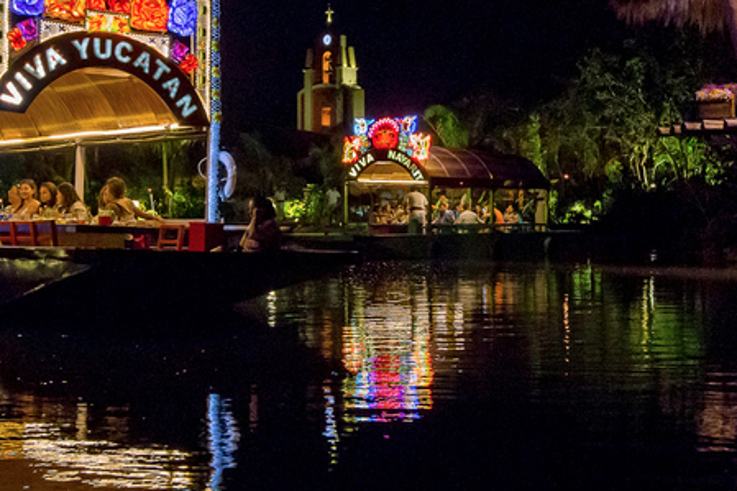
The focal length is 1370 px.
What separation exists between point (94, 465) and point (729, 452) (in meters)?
3.30

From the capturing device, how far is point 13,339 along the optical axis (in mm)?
13644

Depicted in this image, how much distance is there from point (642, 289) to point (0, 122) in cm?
982

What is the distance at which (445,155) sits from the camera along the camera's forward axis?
159ft

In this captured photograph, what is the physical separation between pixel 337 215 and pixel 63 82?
4093cm

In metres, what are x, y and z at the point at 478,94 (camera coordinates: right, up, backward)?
(5.82, 7.98, -72.65)

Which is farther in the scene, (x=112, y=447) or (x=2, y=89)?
(x=2, y=89)

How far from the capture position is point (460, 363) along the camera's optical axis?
11.4 meters

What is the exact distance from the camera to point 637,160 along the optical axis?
1942 inches

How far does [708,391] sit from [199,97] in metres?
9.10

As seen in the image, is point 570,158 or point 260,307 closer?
point 260,307

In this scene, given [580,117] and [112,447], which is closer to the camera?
[112,447]

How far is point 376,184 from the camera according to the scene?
5725 centimetres

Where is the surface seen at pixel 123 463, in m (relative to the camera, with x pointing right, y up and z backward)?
(-1.22, -1.09, -6.88)

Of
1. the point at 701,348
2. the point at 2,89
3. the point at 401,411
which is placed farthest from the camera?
the point at 2,89

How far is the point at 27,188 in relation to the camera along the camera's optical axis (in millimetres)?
16737

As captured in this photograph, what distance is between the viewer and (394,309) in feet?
58.1

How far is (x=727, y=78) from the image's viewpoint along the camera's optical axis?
47067mm

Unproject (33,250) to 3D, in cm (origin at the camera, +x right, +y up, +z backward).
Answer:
(-356, -6, -1484)

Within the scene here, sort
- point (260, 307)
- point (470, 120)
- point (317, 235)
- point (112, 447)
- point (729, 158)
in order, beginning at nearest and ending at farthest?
point (112, 447) → point (260, 307) → point (729, 158) → point (317, 235) → point (470, 120)

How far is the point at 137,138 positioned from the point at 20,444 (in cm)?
1059

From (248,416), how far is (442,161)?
3970cm

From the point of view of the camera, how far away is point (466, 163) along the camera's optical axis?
48.8m
